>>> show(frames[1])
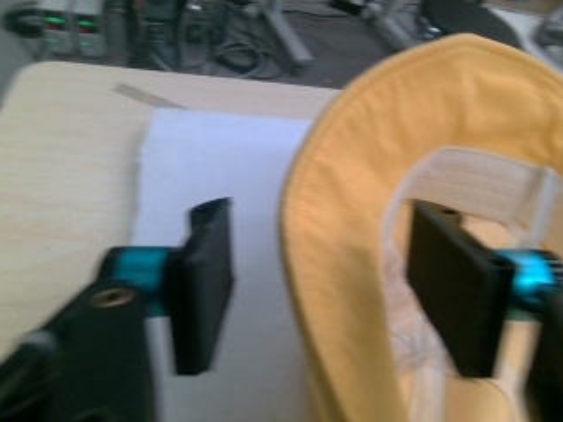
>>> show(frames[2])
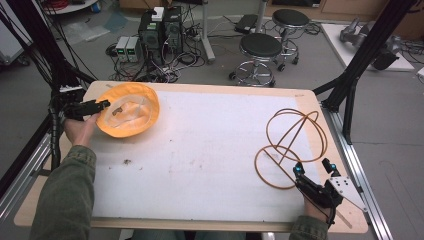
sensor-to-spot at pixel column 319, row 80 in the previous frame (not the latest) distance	1506 millimeters.
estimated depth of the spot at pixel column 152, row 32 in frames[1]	1229 millimeters.
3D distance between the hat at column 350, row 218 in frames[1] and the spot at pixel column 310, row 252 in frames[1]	22 millimeters.
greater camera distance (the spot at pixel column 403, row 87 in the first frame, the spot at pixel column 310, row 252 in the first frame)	The spot at pixel column 403, row 87 in the first frame.
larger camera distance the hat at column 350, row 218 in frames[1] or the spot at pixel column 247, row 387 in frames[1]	The spot at pixel column 247, row 387 in frames[1].
